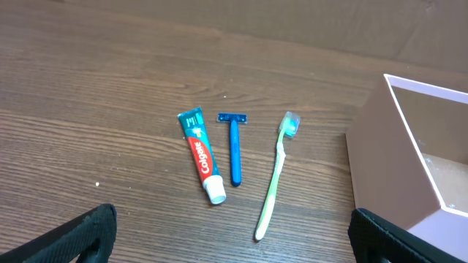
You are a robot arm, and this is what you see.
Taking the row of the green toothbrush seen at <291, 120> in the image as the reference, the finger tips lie below it.
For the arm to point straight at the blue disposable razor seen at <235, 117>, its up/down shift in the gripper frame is 5.8 centimetres down.
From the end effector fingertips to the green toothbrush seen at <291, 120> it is 27.1 centimetres.
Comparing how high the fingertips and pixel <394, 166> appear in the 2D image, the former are lower.
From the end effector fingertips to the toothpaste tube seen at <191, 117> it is 23.4 centimetres.
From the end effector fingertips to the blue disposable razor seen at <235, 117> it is 24.8 centimetres.
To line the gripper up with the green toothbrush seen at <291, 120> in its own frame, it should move 8.3 centimetres right and 6.5 centimetres down.
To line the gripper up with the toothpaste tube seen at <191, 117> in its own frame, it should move 5.8 centimetres left and 5.0 centimetres down.
